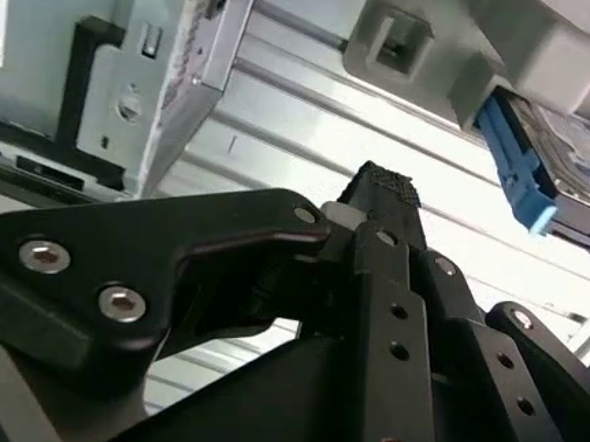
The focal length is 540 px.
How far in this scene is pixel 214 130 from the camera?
0.387 m

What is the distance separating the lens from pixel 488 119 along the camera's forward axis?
0.298 metres

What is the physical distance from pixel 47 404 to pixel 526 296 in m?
0.426

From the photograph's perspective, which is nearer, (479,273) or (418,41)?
(418,41)

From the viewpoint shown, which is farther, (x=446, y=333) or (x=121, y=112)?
(x=121, y=112)

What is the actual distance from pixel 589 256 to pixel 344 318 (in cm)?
37.7

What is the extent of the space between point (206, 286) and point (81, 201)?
143mm

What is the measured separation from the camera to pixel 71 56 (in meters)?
0.195

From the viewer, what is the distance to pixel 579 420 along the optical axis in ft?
0.324

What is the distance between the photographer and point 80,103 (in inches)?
7.95

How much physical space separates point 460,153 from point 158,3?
0.830ft

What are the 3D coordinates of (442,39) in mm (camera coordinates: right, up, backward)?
(92, 113, -329)

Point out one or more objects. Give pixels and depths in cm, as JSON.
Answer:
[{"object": "disk", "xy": [582, 167], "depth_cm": 24.5}]

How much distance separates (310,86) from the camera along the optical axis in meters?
0.361

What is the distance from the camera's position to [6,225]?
0.080 metres

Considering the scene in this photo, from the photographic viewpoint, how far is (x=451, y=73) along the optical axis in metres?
0.339

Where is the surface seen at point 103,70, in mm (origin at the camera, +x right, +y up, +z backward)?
(-66, 52, -194)
